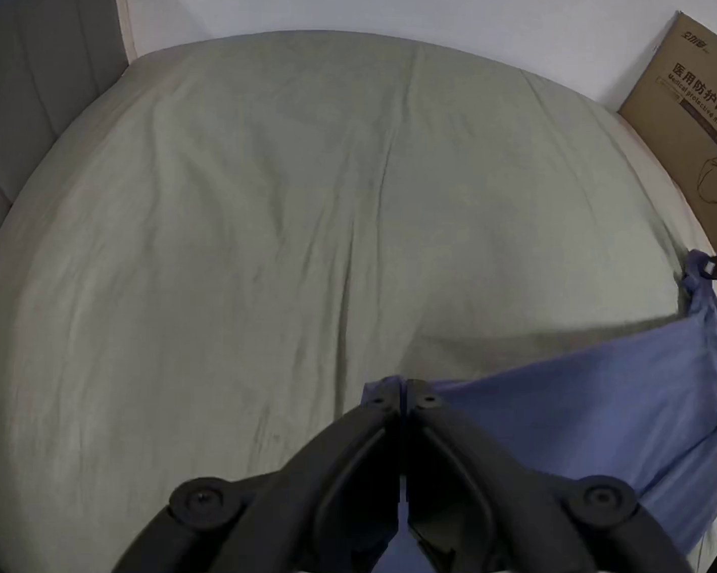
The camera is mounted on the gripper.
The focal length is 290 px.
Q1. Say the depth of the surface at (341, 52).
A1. Roughly 41.3cm.

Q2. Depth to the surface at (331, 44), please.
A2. It's 43.5cm away.

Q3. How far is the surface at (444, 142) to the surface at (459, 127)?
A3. Approximately 5.2cm.

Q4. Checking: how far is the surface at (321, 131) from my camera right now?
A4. Somewhere near 28.3cm.

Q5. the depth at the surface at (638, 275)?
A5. I'd say 23.7cm.

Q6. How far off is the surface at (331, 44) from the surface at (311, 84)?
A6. It's about 21.5cm.

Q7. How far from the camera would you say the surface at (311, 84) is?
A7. I'd estimate 33.9cm.

